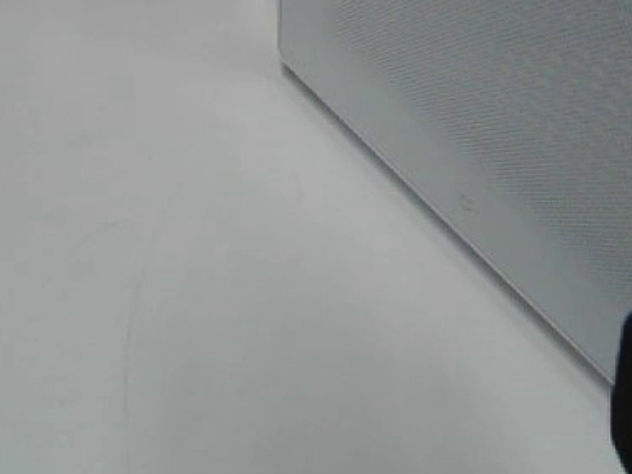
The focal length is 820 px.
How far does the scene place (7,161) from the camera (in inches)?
19.25

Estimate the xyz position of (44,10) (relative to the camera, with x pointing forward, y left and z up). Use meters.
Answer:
(0.582, 0.196, 0.163)

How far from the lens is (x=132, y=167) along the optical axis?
49.0 centimetres

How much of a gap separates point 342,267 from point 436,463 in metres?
0.116

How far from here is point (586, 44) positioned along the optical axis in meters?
0.322

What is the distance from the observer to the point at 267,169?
0.494m

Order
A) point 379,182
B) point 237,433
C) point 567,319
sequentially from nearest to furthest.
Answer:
1. point 237,433
2. point 567,319
3. point 379,182

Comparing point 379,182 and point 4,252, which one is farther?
point 379,182

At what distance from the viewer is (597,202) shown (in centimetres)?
35.5

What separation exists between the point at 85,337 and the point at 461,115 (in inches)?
8.59

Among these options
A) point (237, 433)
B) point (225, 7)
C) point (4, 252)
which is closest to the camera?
point (237, 433)

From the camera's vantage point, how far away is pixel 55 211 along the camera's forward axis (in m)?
0.466

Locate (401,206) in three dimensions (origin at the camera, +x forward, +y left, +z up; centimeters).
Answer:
(48.0, -5.0, 1.8)

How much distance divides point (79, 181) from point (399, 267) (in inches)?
7.65

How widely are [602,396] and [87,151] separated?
31.9 centimetres

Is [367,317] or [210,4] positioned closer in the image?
[367,317]

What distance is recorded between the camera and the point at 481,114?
394 millimetres

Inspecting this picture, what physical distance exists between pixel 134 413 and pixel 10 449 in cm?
5.6

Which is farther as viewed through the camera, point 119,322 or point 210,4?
point 210,4

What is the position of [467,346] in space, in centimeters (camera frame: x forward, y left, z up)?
(42.3, -7.7, -5.5)

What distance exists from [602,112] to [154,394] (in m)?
0.239

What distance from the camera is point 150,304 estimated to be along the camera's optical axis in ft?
1.411

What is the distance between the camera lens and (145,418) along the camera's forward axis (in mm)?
390
